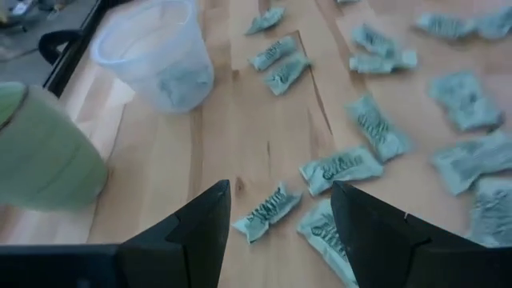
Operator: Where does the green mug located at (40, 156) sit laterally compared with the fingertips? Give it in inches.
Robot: left: 6.8
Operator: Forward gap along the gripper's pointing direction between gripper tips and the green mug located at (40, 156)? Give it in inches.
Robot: 3.1
